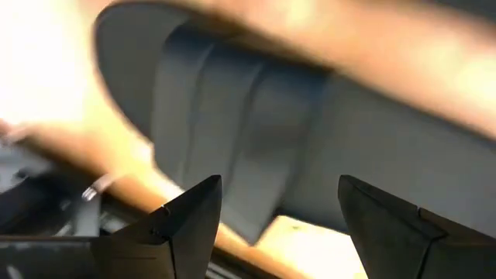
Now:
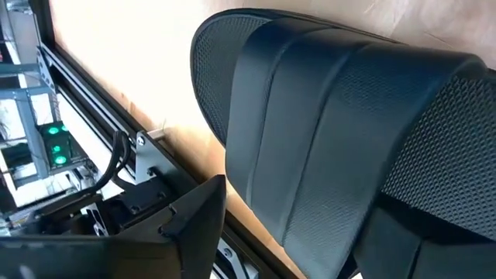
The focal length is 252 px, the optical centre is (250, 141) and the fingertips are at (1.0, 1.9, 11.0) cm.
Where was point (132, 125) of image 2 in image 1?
out of view
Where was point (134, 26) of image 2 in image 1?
out of view
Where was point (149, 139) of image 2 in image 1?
[11, 142]
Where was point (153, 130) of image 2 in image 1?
[12, 133]
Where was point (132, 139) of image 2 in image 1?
out of view
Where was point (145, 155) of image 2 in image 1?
[6, 160]
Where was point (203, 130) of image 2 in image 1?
[72, 124]
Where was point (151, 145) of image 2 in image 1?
[14, 148]
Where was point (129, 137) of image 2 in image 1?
out of view
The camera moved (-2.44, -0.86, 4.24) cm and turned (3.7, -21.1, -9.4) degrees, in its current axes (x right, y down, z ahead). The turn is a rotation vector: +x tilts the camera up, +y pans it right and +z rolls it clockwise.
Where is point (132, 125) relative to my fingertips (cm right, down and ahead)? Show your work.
Match in image 1: out of view, so can't triangulate
Depth ≈ 32.1 cm
Right of the camera ≈ -15.1 cm
Down from the camera ≈ -2.2 cm
From the fingertips = (right, down, depth) - fingertips = (-15.1, -2.2, 32.1) - (1.0, 1.9, 11.0) = (-16.1, -4.1, 21.1) cm
Between the fingers? no
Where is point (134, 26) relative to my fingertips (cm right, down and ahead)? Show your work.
Match in image 1: out of view, so can't triangulate
Depth ≈ 26.6 cm
Right of the camera ≈ -12.4 cm
Down from the camera ≈ -12.3 cm
From the fingertips = (right, down, depth) - fingertips = (-12.4, -12.3, 26.6) - (1.0, 1.9, 11.0) = (-13.4, -14.2, 15.6) cm
Between the fingers? no
